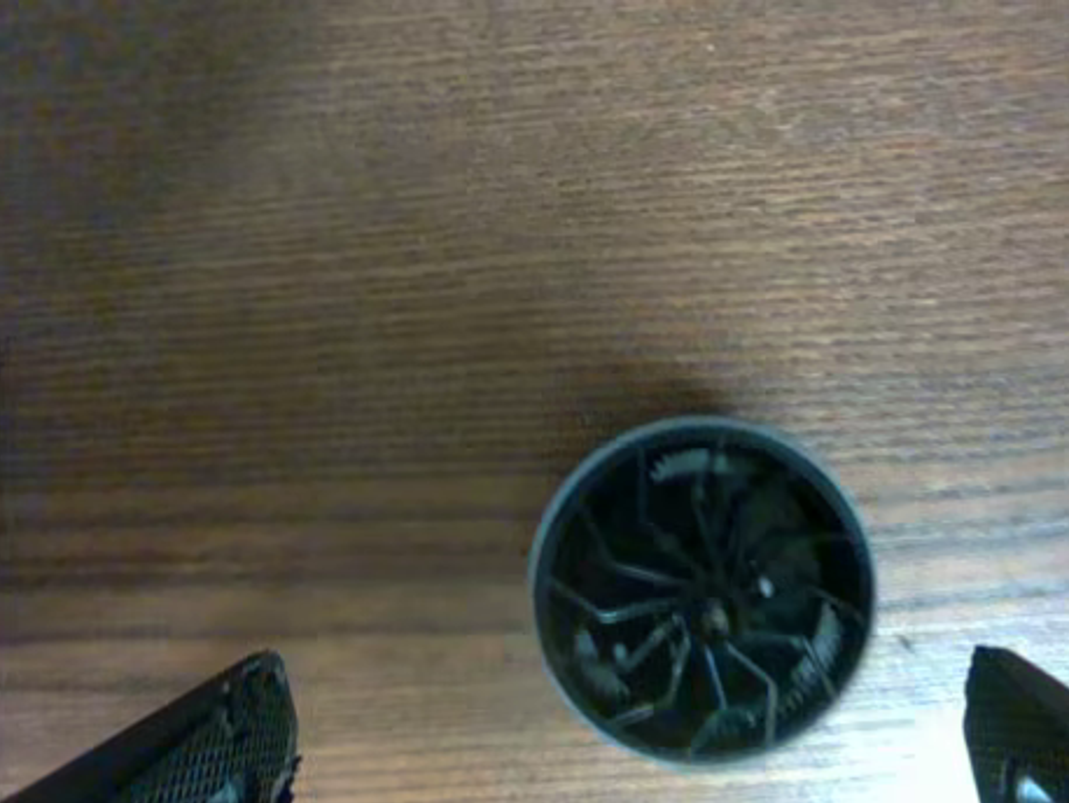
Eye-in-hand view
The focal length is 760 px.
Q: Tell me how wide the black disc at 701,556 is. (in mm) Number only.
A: 50
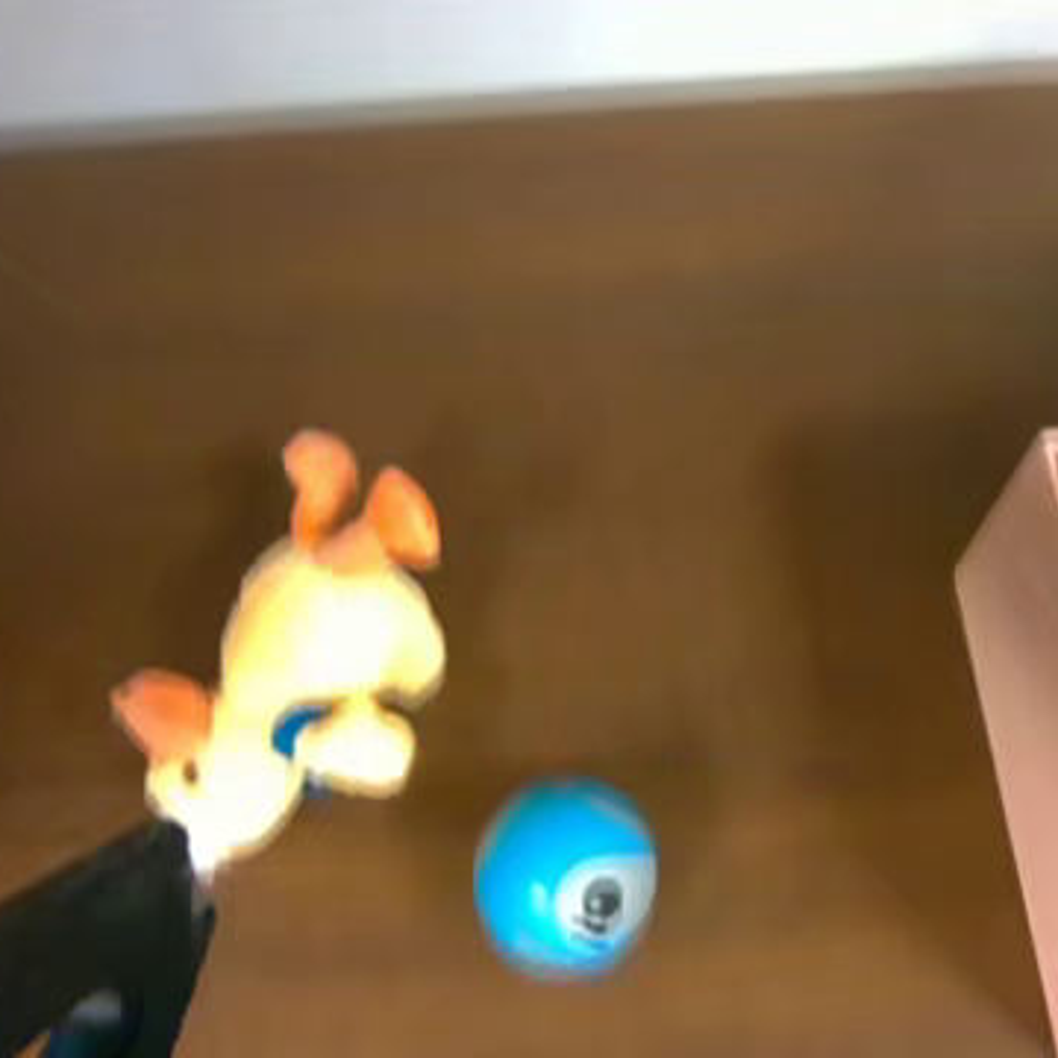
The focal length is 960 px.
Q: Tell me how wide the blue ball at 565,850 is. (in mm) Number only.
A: 55
